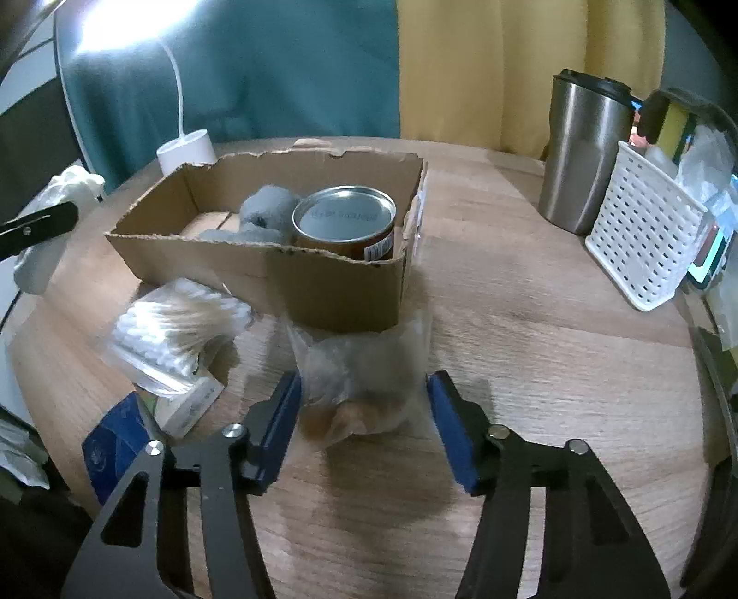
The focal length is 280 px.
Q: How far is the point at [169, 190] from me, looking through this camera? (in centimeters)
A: about 22.7 centimeters
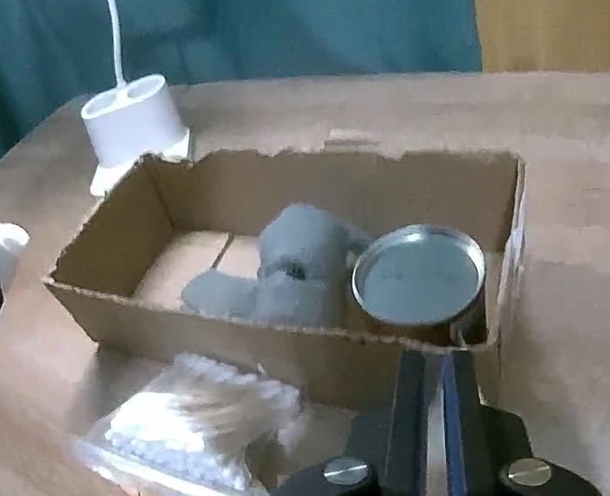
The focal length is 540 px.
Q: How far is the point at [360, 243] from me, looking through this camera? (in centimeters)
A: about 30.1 centimeters
